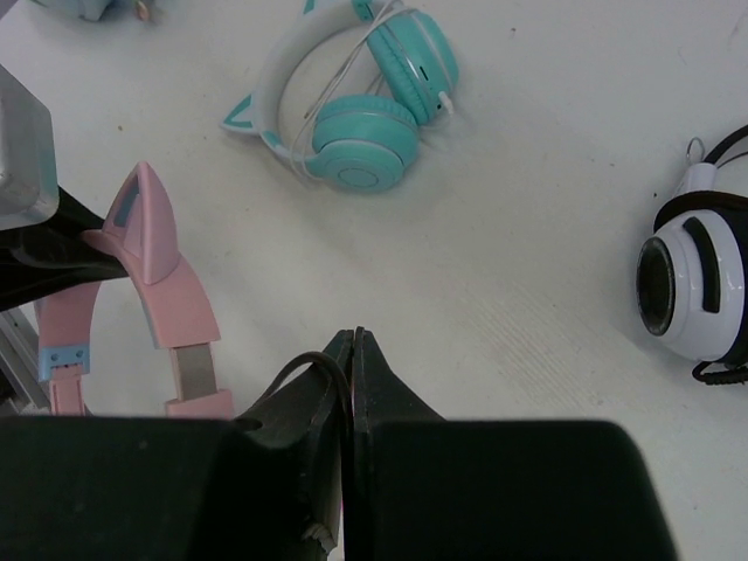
Query: Is the right half of the image free of the pink headband seen at (x=138, y=233)?
Result: yes
Query: First claim: the pink headband seen at (x=138, y=233) is not nearer the camera than the over-ear headphones seen at (x=365, y=137). Second claim: the over-ear headphones seen at (x=365, y=137) is not nearer the camera than the pink headband seen at (x=138, y=233). Which is accurate, the first claim or the second claim?
Result: the second claim
Query: To extend this photo's scene beyond the gripper, continuing away from the pink headband seen at (x=138, y=233), should I add canvas on the right or left edge?
Result: right
Query: If a horizontal line sweeps up the photo from its bottom edge, which would it touch first, the over-ear headphones seen at (x=365, y=137) or the pink headband seen at (x=138, y=233)?
Result: the pink headband
